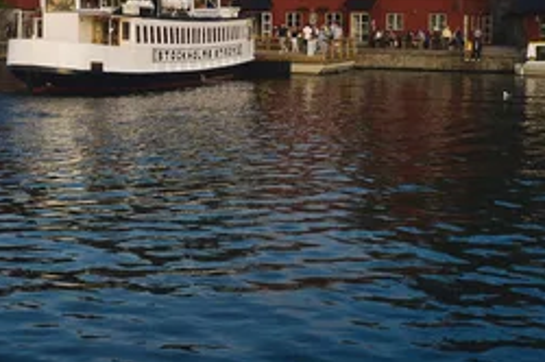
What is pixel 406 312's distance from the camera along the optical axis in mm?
17205

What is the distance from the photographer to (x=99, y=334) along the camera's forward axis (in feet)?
51.1

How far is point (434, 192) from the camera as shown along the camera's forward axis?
2907 cm

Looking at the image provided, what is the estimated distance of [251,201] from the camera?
89.1 feet

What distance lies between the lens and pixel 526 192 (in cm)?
2957

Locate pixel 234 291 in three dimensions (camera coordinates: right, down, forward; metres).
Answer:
(-0.60, 1.72, 18.17)

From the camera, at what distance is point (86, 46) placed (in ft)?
196

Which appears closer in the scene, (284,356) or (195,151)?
(284,356)

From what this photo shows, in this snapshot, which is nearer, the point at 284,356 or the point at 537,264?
the point at 284,356

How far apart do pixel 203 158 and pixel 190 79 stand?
3572 cm

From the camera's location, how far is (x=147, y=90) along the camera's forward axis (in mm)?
65254

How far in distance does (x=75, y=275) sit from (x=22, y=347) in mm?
4295

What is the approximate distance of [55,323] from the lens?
16.1 m

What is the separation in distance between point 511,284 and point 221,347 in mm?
6266

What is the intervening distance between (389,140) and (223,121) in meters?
9.97

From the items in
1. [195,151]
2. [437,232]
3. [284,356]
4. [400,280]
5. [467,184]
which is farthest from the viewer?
[195,151]

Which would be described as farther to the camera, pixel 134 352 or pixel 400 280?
pixel 400 280

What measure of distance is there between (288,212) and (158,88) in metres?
41.4

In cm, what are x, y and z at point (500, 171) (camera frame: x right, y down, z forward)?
(645, -29, 3354)

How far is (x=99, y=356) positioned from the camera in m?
14.6

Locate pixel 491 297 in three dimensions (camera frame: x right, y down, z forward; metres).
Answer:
(3.40, 1.81, 18.43)

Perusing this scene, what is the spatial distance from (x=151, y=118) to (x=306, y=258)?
29.1 metres

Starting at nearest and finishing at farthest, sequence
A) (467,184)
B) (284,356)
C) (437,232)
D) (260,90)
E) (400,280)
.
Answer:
(284,356), (400,280), (437,232), (467,184), (260,90)
